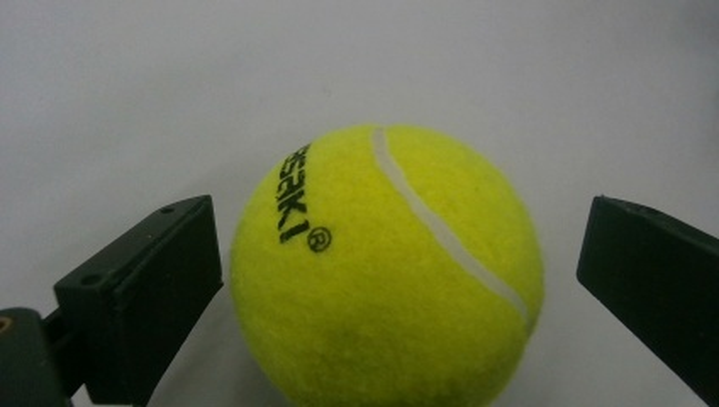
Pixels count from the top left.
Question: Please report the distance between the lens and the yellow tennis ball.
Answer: Around 5.5cm

